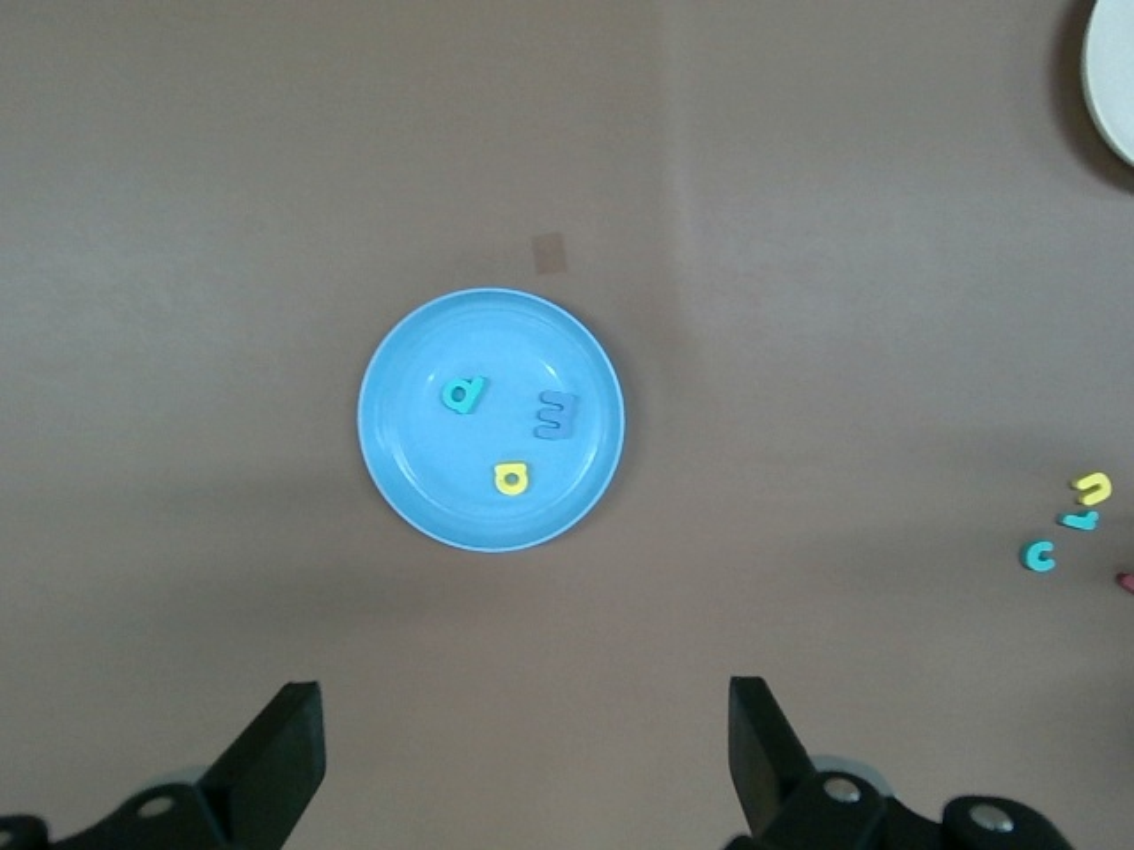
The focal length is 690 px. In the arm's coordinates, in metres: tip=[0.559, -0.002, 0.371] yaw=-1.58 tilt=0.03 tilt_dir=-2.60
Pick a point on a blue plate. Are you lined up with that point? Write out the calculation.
Blue plate: pixel (489, 399)
Spot straight below the gripper: (551, 457)
Gap right in the image: about -0.047 m
Gap up in the image: about 0.046 m
Image right, in the arm's axes = (cos(yaw), sin(yaw)) = (cos(-1.58), sin(-1.58)) = (-0.009, -1.000)
Image up, in the arm's axes = (-sin(yaw), cos(yaw)) = (1.000, -0.009)
Move = gap right * image right + gap up * image up = -0.047 * (-0.009, -1.000) + 0.046 * (1.000, -0.009) = (0.046, 0.047) m
Goal = tip + move = (0.559, -0.002) + (0.046, 0.047) = (0.605, 0.045) m
Distance to move = sqrt(0.046^2 + 0.047^2) = 0.066 m
Lined up (within 0.02 m)? 0.066 >= 0.02, so no
